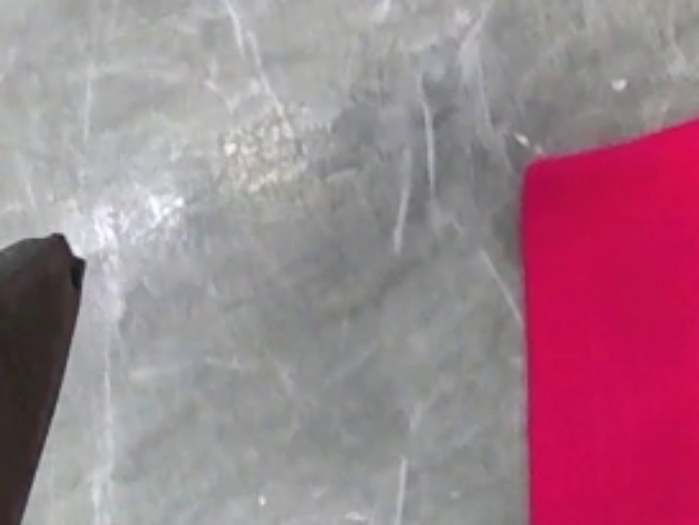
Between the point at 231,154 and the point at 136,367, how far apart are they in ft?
0.176

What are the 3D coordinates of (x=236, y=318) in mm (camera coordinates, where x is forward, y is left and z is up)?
(262, 26, -12)

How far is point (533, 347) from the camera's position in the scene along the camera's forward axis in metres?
0.261

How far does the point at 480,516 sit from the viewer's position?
26.6cm

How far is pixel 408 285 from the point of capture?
0.856 feet

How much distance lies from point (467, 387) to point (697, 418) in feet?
0.179

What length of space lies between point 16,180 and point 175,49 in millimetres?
47

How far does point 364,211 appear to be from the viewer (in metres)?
0.259

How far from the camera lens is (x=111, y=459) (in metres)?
0.266

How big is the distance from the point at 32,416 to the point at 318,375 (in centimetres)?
12.7

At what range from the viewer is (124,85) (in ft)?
0.844

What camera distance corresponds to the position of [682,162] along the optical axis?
0.256 meters

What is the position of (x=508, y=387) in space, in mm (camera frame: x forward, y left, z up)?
(263, -38, -29)

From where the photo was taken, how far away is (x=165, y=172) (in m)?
0.259

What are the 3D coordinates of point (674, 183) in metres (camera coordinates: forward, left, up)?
(0.256, -0.077, 0.019)

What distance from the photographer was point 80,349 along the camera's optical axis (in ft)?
0.865

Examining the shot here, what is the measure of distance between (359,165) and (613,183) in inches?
2.36

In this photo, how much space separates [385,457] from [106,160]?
0.311 feet
